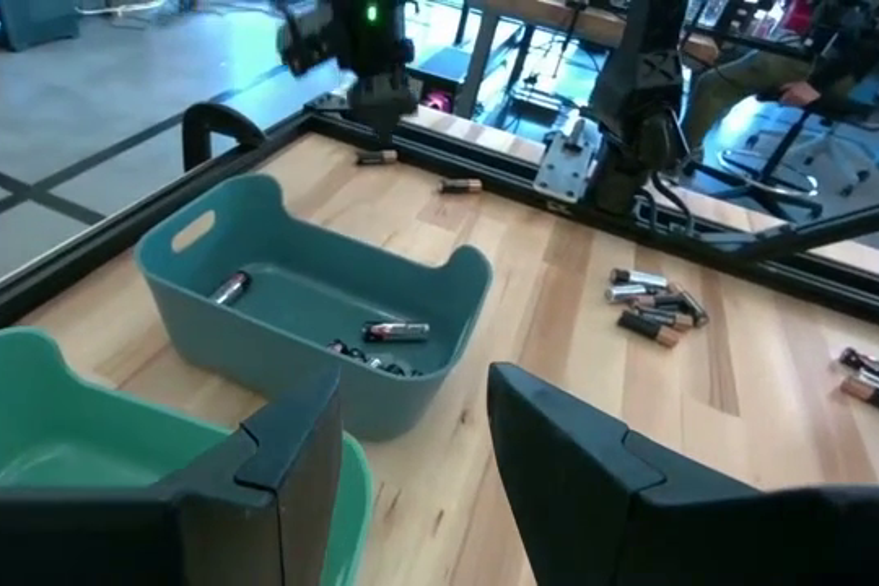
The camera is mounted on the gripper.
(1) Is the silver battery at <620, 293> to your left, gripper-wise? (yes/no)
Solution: No.
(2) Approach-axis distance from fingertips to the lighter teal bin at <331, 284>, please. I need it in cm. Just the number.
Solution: 31
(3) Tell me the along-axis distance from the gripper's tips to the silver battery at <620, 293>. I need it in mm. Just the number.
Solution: 349
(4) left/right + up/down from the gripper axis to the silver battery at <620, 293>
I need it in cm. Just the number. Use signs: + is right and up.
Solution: (21, -10)
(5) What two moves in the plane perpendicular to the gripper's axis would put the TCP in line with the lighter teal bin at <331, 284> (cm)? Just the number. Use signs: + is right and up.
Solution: (-4, -8)
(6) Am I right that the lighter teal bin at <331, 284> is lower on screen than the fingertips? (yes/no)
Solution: No.
